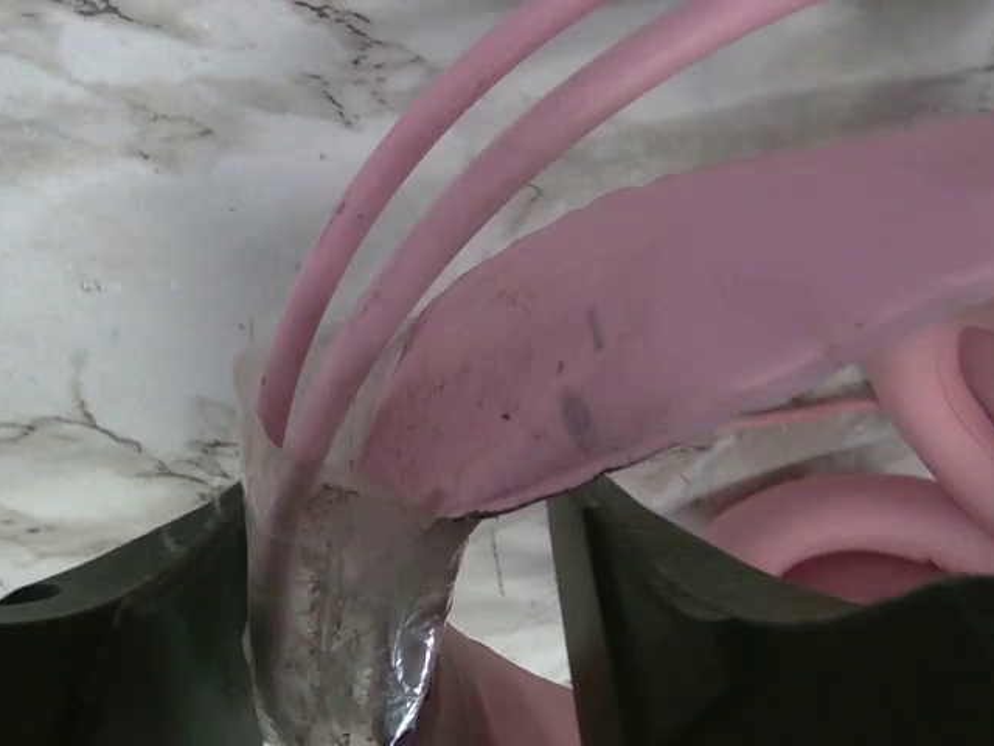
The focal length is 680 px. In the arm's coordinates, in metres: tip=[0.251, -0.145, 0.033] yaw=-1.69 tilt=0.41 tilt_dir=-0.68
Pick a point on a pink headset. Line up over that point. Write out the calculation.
Pink headset: pixel (993, 389)
Where the gripper would land: (413, 413)
Gap right in the image ≈ 0.123 m
Gap up in the image ≈ 0.016 m
Image right, in the arm's axes = (cos(yaw), sin(yaw)) = (cos(-1.69), sin(-1.69)) = (-0.119, -0.993)
Image up, in the arm's axes = (-sin(yaw), cos(yaw)) = (0.993, -0.119)
Move = gap right × image right + gap up × image up = 0.123 × (-0.119, -0.993) + 0.016 × (0.993, -0.119) = (0.001, -0.124) m
New position = tip + move = (0.251, -0.145) + (0.001, -0.124) = (0.252, -0.269) m
Distance to move = √(0.001² + (-0.124)²) = 0.124 m
Already lined up (within 0.02 m)? 0.124 ≥ 0.02, so no
